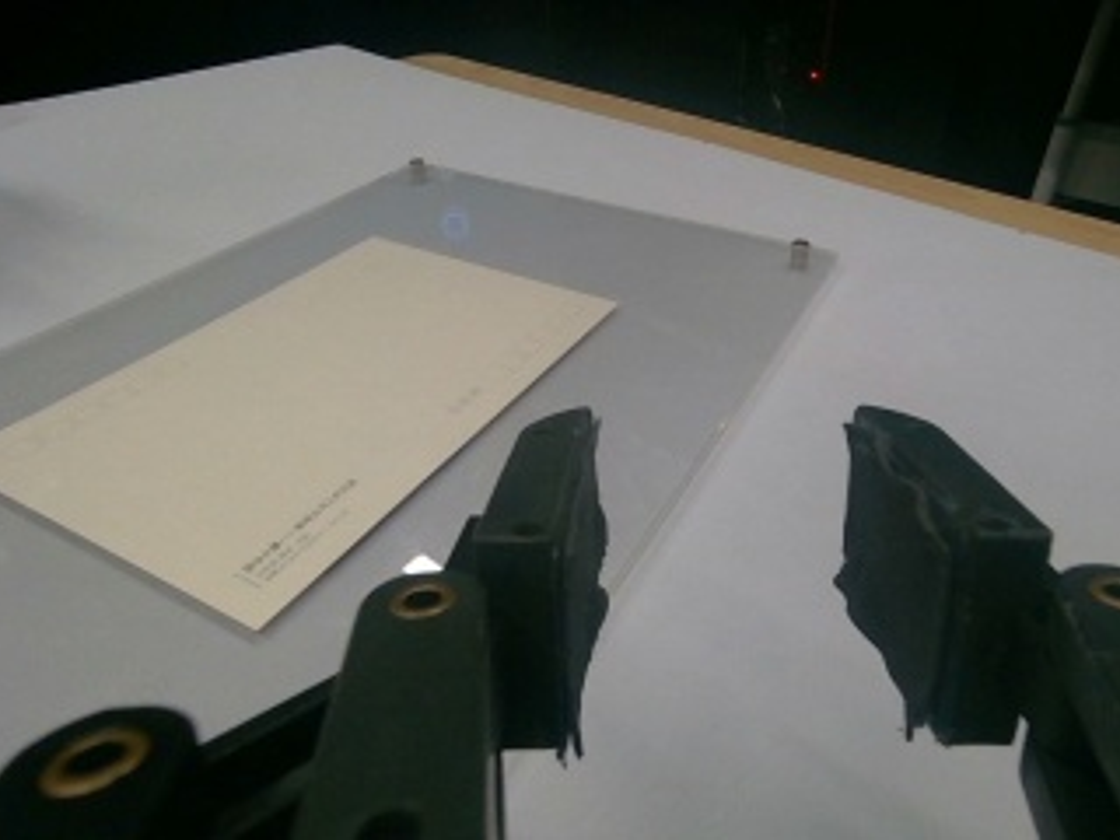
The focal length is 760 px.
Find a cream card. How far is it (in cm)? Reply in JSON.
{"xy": [222, 463], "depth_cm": 23.3}
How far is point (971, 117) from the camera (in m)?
1.658
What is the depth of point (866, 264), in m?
0.358
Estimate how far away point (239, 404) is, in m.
0.256
